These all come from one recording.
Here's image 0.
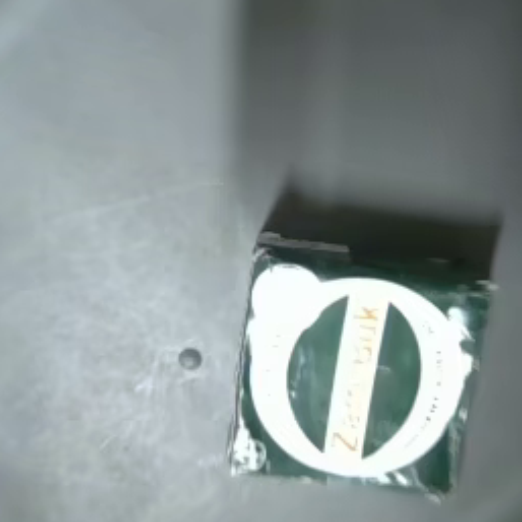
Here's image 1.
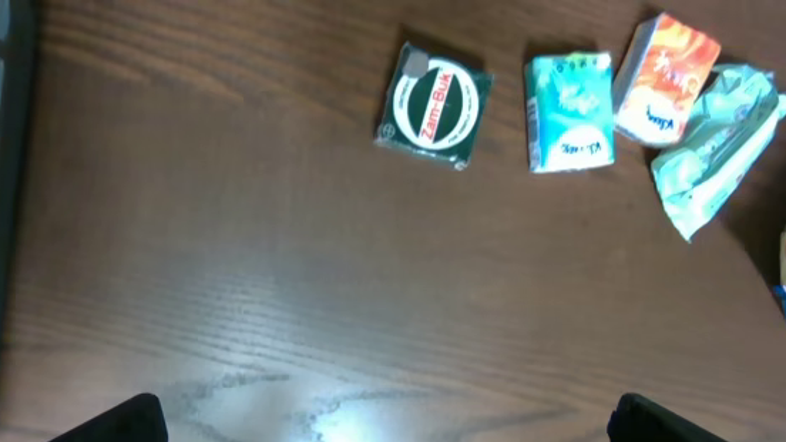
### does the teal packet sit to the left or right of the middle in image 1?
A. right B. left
A.

